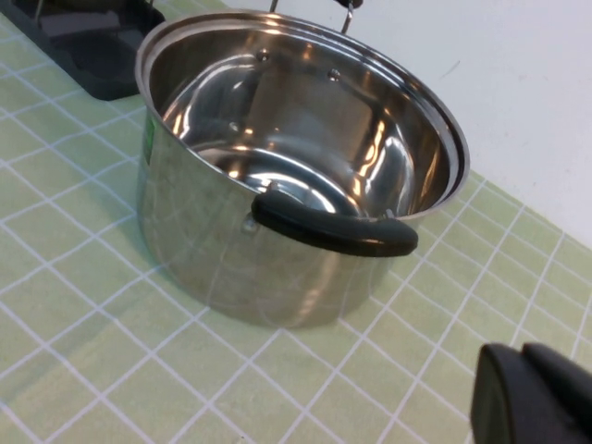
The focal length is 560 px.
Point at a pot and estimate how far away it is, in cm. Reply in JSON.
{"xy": [299, 156], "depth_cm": 52.9}
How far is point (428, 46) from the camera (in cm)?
61.4
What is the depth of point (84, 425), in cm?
31.7
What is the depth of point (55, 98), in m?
0.494
